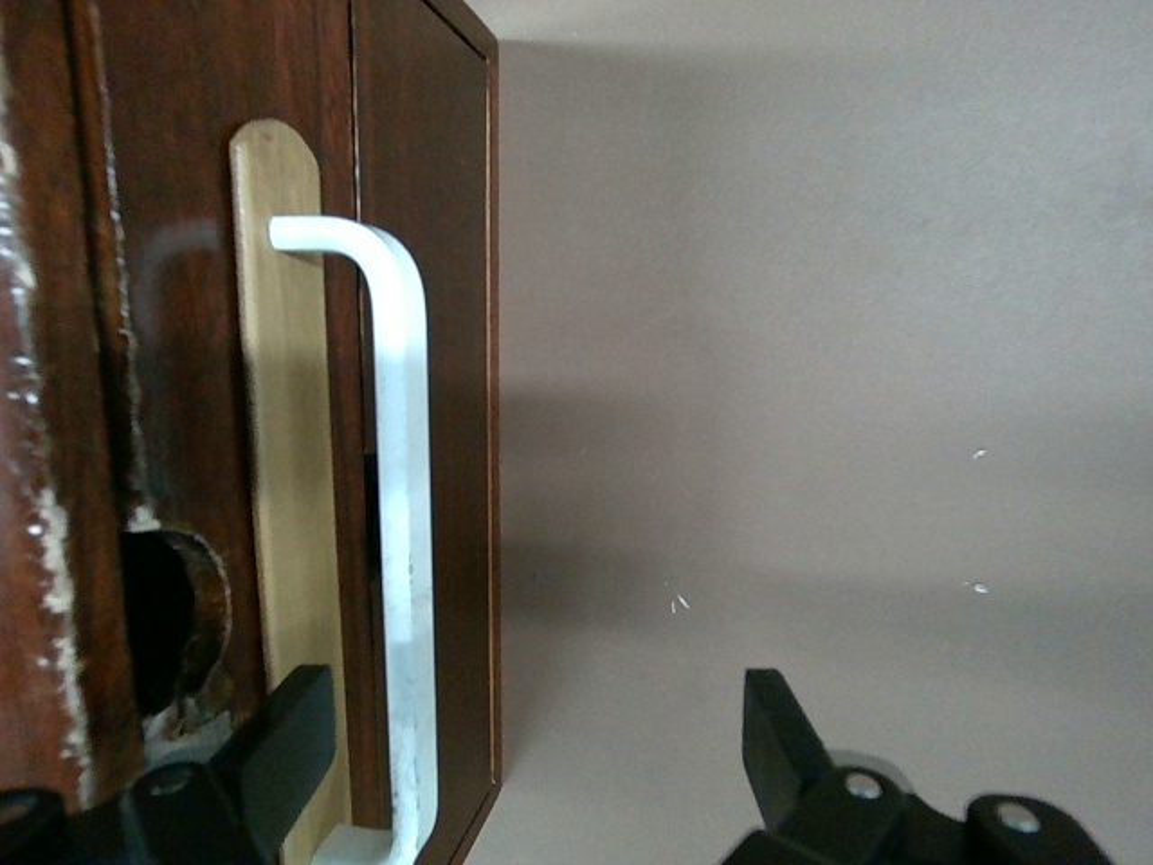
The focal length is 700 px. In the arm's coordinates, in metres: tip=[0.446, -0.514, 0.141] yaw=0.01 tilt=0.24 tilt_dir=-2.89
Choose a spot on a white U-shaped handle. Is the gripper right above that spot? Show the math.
White U-shaped handle: at (379, 253)
Spot straight below the gripper: (635, 533)
Error right in the image: about -0.031 m
Error up in the image: about 0.104 m
Image right, in the arm's axes = (cos(yaw), sin(yaw)) = (cos(0.01), sin(0.01)) = (1.000, 0.010)
Image up, in the arm's axes = (-sin(yaw), cos(yaw)) = (-0.010, 1.000)
Move = error right * image right + error up * image up = -0.031 * (1.000, 0.010) + 0.104 * (-0.010, 1.000) = (-0.032, 0.104) m
Goal = tip + move = (0.446, -0.514) + (-0.032, 0.104) = (0.414, -0.410) m
Distance to move = sqrt((-0.032)^2 + 0.104^2) = 0.109 m
Lined up (within 0.02 m)? 0.109 >= 0.02, so no
